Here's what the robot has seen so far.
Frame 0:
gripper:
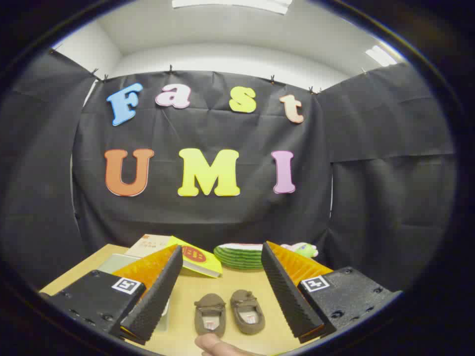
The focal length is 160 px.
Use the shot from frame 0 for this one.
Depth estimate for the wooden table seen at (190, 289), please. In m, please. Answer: 0.442
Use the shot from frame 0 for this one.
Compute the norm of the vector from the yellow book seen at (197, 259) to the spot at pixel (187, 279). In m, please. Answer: 0.121
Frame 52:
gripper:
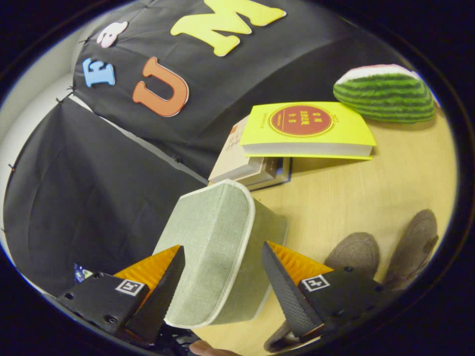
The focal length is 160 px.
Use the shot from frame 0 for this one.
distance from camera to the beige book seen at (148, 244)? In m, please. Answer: 0.578
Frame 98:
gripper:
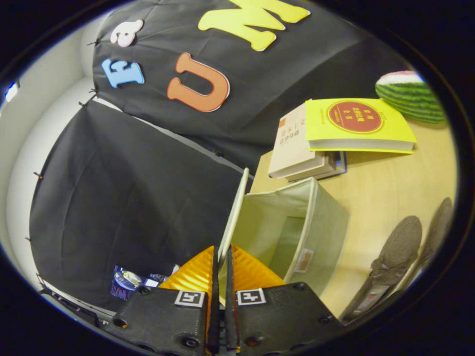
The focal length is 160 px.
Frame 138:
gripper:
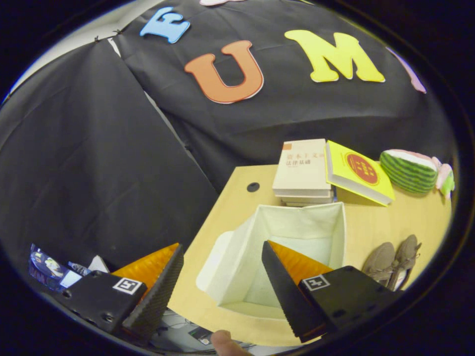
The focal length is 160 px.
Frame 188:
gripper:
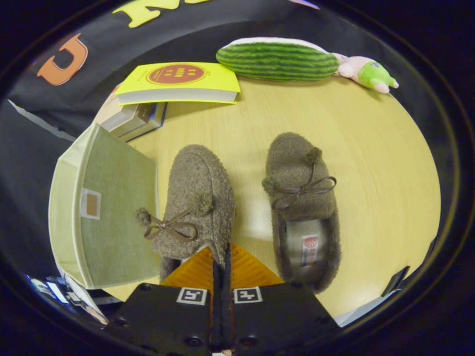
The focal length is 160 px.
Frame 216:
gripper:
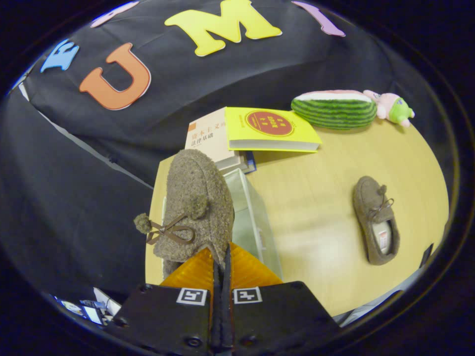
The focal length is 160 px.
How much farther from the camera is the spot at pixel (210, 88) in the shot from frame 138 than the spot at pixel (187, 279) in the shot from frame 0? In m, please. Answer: 0.086
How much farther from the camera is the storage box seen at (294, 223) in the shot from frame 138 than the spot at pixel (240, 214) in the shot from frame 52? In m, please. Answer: 0.133
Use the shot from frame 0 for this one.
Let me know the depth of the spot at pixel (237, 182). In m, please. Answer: 0.923
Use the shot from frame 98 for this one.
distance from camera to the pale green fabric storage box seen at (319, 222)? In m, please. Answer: 0.204
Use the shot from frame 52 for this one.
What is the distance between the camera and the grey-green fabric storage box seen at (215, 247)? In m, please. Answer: 0.172
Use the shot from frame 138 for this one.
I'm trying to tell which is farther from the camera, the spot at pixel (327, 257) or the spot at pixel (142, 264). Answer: spot at pixel (327, 257)
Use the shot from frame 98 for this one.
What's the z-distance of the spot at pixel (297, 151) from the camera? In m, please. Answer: 0.386
